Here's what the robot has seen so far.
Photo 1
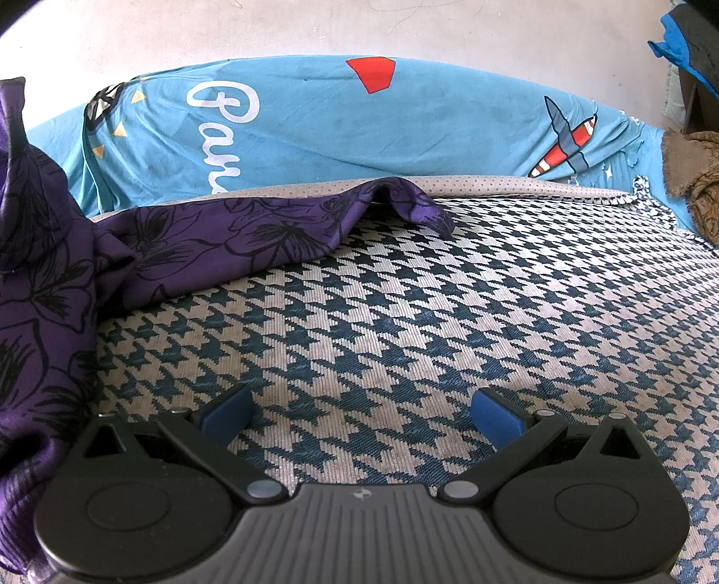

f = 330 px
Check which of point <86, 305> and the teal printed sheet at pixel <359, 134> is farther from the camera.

the teal printed sheet at pixel <359, 134>

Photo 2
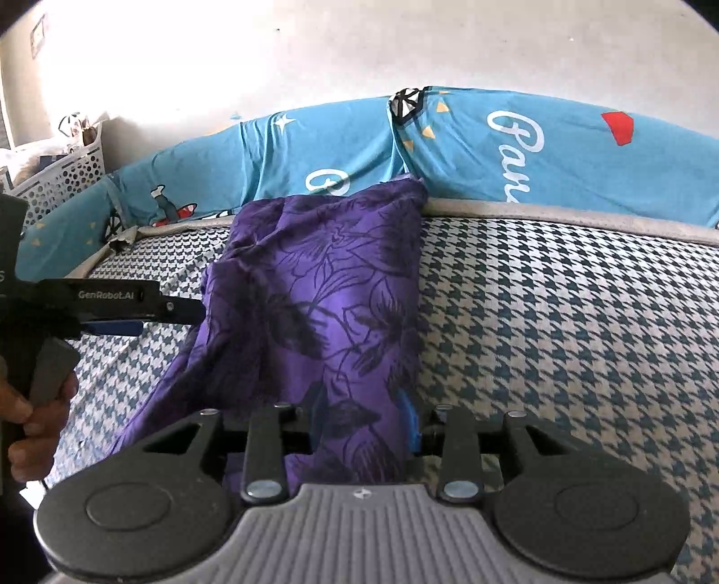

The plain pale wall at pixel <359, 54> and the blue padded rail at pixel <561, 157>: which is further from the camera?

the plain pale wall

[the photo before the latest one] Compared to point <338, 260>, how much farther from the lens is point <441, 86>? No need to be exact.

0.10 metres

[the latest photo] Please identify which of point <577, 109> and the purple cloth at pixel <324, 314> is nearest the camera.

the purple cloth at pixel <324, 314>

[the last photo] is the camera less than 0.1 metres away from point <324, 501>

yep

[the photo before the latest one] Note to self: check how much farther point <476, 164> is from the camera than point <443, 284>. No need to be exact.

0.16 metres

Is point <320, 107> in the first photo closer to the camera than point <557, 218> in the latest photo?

yep

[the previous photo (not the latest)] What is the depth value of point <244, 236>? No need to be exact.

0.23 metres

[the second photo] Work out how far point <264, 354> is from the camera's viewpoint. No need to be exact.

0.27 metres

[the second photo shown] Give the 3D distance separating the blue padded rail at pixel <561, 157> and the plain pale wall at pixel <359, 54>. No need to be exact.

0.38 metres

